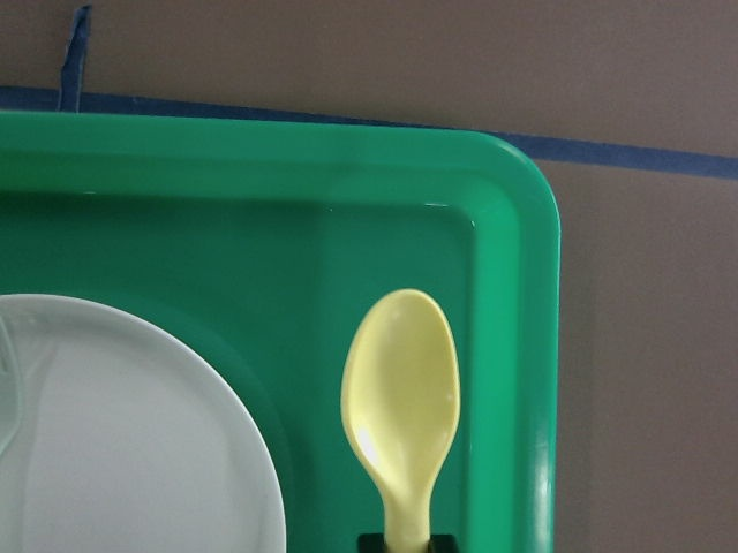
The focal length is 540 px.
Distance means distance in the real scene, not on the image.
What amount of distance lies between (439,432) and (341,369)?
78mm

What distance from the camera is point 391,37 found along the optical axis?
224 millimetres

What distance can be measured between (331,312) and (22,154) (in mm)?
124

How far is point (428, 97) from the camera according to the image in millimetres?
226

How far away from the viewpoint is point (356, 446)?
0.477 ft

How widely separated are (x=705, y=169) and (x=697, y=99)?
3.1 cm

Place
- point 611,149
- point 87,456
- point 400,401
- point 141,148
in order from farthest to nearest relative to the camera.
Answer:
point 611,149 > point 87,456 > point 141,148 > point 400,401

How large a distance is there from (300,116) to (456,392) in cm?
13.2

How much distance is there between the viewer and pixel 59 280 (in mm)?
213

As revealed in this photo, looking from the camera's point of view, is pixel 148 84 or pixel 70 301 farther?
pixel 148 84

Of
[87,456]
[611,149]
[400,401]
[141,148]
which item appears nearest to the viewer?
[400,401]

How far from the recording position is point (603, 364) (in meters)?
0.23

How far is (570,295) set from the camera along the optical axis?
230 millimetres

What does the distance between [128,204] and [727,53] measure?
10.43 inches

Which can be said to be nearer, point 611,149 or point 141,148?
point 141,148

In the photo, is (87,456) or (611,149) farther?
(611,149)

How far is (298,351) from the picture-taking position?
218 millimetres

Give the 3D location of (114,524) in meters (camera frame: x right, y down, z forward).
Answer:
(-0.098, 0.095, 0.207)

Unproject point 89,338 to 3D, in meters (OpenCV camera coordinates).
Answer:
(-0.108, 0.023, 0.206)

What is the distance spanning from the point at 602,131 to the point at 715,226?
6.6 cm

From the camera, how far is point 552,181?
22.9cm

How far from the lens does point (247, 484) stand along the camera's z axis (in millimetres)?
209

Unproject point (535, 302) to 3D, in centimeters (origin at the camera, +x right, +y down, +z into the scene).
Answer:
(6.0, 0.8, 19.5)
